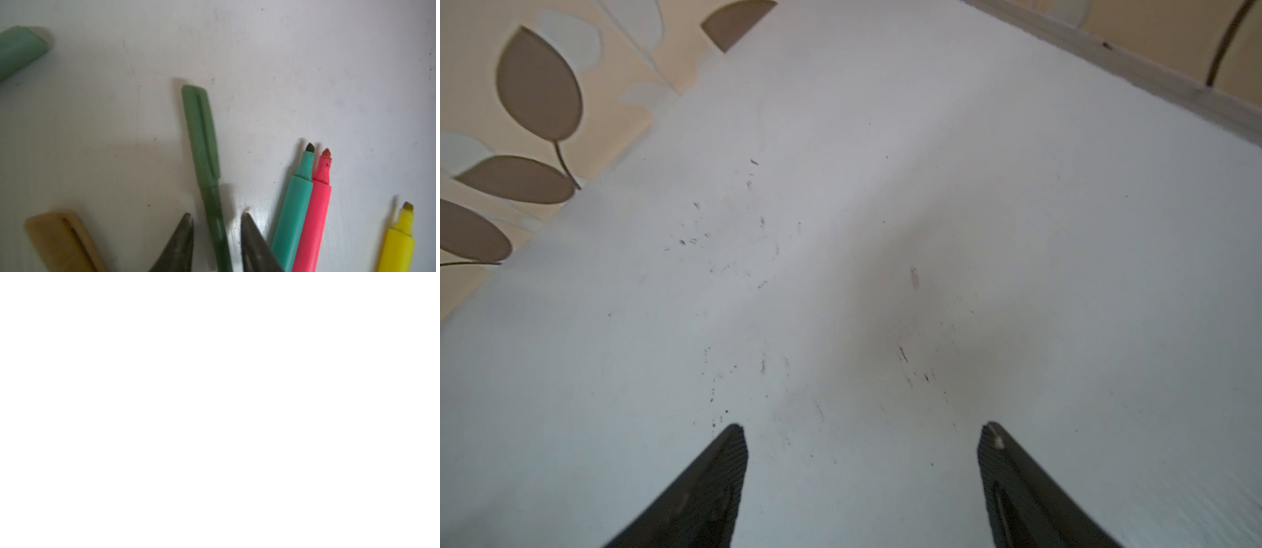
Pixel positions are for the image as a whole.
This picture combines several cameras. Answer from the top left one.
**Does a 3 cm opening suffice to grasp the dark green cap located at (201, 134) across its width? True or false?**
true

**From the camera, how far is the tan cap located at (60, 237)? Report lengths in centimeters. Answer in a sentence.**
The tan cap located at (60, 237) appears at a camera distance of 7.6 cm.

**How far is the dark green cap located at (201, 134) from where the picture was taken? Report lengths in centimeters. Answer in a sentence.**
Seen from the camera, the dark green cap located at (201, 134) lies at a depth of 9.5 cm.

**what length is the dark green cap located at (201, 134)
Report lengths in centimeters. Answer in a sentence.**
Physically, the dark green cap located at (201, 134) is about 6.1 cm in length.

